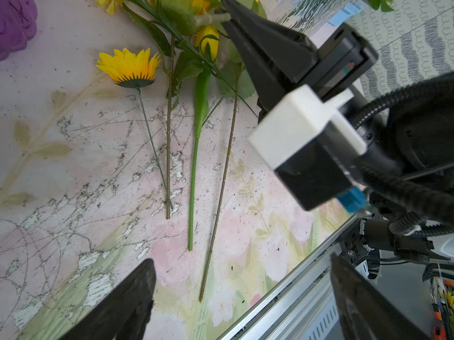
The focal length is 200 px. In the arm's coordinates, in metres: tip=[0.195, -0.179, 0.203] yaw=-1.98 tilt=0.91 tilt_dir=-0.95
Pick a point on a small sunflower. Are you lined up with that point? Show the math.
Small sunflower: pixel (130, 70)
Going straight down, the gripper lands at: (156, 236)
Error right in the picture ≈ -0.056 m
Error up in the picture ≈ 0.169 m
Picture right, in the arm's axes = (cos(yaw), sin(yaw)) = (cos(-1.98), sin(-1.98)) = (-0.398, -0.917)
Picture up, in the arm's axes = (-sin(yaw), cos(yaw)) = (0.917, -0.398)
Move = error right × picture right + error up × picture up = -0.056 × (-0.398, -0.917) + 0.169 × (0.917, -0.398) = (0.177, -0.016) m
Goal = tip + move = (0.195, -0.179) + (0.177, -0.016) = (0.372, -0.195) m
Distance to move = √(0.177² + (-0.016)²) = 0.178 m
Lined up (within 0.02 m)? 0.178 ≥ 0.02, so no
